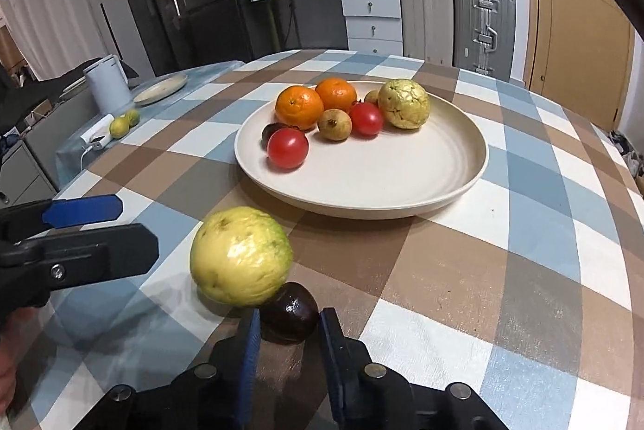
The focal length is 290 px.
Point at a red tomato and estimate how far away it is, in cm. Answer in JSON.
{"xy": [288, 144], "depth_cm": 19.4}
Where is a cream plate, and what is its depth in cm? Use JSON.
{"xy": [167, 87], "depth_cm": 74.7}
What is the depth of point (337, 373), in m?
0.080
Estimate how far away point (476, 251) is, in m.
0.143
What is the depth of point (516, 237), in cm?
14.3
